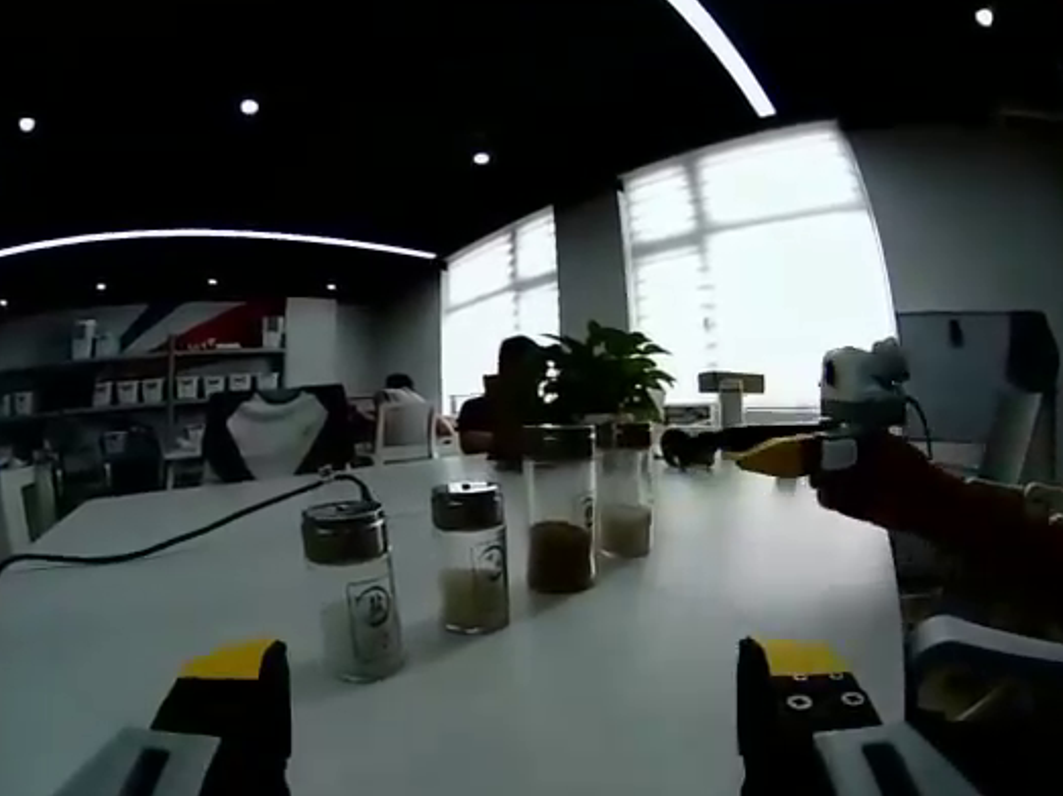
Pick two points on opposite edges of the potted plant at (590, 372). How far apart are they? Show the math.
Real span ≈ 28.9 cm
Edge pixels: (548, 372), (662, 372)
Span in pixels = 662 - 548 = 114 px
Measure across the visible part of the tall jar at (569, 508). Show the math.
Real span ≈ 4.6 cm
Edge pixels: (528, 510), (593, 508)
Span in pixels = √((593 - 528)² + (510 - 508)²) = 65 px
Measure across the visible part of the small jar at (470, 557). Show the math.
Real span ≈ 3.8 cm
Edge pixels: (441, 560), (506, 555)
Span in pixels = √((506 - 441)² + (560 - 555)²) = 65 px
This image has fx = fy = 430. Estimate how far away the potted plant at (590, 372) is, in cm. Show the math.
Depth = focal length · real span / span in pixels = 430 · 28.9 / 114 = 109.0 cm
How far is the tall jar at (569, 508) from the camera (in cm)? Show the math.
Depth = focal length · real span / span in pixels = 430 · 4.6 / 65 = 30.4 cm
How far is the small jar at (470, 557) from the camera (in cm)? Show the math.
Depth = focal length · real span / span in pixels = 430 · 3.8 / 65 = 25.1 cm
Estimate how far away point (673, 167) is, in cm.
230.4
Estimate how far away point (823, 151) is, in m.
1.516
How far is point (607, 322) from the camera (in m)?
2.817
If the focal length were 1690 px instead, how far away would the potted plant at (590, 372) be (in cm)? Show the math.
Depth = focal length · real span / span in pixels = 1690 · 28.9 / 114 = 428.4 cm
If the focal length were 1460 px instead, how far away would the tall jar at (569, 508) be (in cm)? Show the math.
Depth = focal length · real span / span in pixels = 1460 · 4.6 / 65 = 103.3 cm
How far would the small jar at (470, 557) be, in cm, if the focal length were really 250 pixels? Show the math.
Depth = focal length · real span / span in pixels = 250 · 3.8 / 65 = 14.6 cm
